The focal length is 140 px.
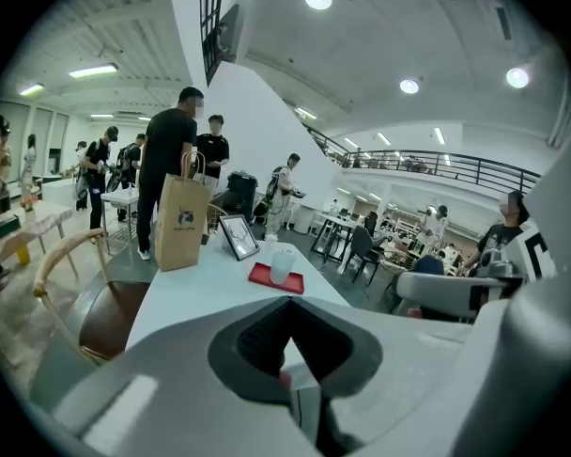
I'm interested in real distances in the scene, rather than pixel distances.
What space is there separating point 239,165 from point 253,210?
0.98 m

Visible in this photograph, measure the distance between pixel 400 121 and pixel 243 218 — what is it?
17.485ft

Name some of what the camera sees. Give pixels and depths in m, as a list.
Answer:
- cup (281, 263): 0.468 m

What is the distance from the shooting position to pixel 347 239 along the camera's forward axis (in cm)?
236.6

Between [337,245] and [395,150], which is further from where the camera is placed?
[395,150]

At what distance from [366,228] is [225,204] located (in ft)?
8.97

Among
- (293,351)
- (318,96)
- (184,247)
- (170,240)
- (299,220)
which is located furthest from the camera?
(318,96)

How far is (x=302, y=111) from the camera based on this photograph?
4.44m

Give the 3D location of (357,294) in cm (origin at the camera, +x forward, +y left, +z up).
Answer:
(162.6, -92.5, -86.1)

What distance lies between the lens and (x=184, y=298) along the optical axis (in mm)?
294

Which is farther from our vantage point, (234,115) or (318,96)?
(318,96)

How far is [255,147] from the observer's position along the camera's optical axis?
2.72m

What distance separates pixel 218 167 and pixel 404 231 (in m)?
4.78

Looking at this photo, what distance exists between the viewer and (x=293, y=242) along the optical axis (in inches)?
108.63

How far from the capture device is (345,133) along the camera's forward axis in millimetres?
4717

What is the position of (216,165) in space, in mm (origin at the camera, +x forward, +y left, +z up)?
(1783, 971, 888)

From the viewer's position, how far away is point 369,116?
12.174 feet

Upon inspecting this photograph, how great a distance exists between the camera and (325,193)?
3.77 m
